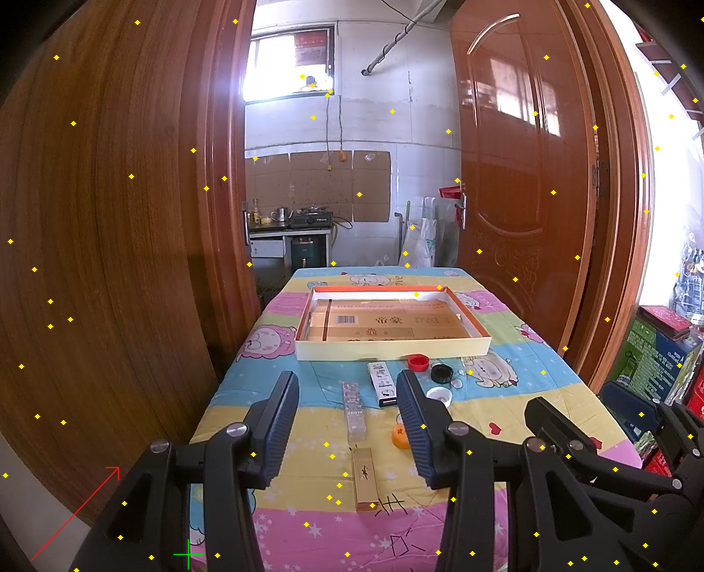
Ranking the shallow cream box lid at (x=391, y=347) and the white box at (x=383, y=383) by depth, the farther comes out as the shallow cream box lid.
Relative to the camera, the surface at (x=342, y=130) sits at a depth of 2026 mm.
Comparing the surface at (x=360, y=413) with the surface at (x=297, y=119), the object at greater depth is the surface at (x=297, y=119).
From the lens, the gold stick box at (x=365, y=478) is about 210 mm away.
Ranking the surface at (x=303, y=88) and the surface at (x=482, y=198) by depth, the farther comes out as the surface at (x=303, y=88).
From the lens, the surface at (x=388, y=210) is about 2323 mm away.
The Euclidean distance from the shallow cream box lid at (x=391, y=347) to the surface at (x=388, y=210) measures 2175 mm.
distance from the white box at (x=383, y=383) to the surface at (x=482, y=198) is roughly 1052 mm
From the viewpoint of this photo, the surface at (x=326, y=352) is 379 mm away.
